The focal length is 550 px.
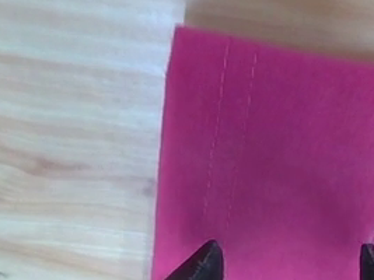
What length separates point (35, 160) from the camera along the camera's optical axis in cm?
16.4

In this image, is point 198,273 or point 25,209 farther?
point 25,209

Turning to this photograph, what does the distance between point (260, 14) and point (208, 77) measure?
0.02m

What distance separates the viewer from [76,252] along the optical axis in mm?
175

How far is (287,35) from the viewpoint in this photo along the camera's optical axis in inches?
5.26

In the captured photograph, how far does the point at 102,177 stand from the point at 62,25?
0.04 metres

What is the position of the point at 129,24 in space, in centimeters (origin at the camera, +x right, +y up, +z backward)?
(-1.3, 2.8, -14.1)

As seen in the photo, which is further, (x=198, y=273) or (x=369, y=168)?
(x=369, y=168)

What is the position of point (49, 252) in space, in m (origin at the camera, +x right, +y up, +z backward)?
(-0.042, -0.035, -0.177)

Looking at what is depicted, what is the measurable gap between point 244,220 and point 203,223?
0.039 ft

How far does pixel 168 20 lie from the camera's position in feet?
0.46

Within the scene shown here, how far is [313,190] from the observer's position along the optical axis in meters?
0.15

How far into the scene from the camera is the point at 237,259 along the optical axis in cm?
16.2

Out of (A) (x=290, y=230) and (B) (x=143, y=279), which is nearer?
(A) (x=290, y=230)

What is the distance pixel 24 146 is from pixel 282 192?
0.07 m

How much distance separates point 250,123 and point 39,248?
3.12 inches

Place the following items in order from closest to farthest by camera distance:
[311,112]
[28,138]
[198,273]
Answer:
[198,273] → [311,112] → [28,138]

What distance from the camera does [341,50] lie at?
13.2cm

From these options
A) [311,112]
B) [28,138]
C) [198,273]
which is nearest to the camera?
[198,273]

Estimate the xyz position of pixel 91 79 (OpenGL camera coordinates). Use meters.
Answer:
(-0.024, 0.015, -0.150)

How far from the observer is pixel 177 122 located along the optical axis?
149 millimetres

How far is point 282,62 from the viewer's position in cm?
13.5
